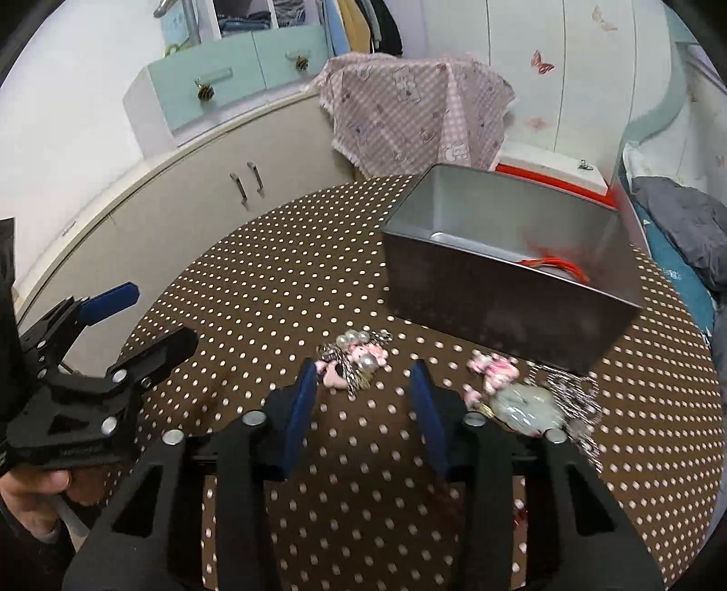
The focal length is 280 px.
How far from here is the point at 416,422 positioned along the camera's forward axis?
13.6 cm

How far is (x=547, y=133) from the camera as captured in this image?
1054 millimetres

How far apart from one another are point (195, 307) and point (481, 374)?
23.3 cm

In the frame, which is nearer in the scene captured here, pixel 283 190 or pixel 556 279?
pixel 556 279

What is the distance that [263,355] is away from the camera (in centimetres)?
17.8

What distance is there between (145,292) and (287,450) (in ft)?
2.388

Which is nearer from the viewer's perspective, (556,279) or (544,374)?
(556,279)

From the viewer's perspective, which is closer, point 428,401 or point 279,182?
point 428,401

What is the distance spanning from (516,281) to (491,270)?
0.013 meters

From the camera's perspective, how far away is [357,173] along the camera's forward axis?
1.122m

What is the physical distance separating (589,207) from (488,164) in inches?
44.53

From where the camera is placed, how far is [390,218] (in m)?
0.144

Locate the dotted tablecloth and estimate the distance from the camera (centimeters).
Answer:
(363,522), 10.4 centimeters

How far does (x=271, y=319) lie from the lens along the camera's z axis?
198 millimetres

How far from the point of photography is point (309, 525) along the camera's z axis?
0.104 metres

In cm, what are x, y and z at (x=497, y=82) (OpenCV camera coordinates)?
(59.0, -93.7, 85.3)

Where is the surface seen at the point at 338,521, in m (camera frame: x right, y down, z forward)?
(-0.012, 0.111, 0.105)

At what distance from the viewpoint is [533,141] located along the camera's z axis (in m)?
1.136

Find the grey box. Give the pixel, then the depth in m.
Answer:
(509, 292), 0.120 m
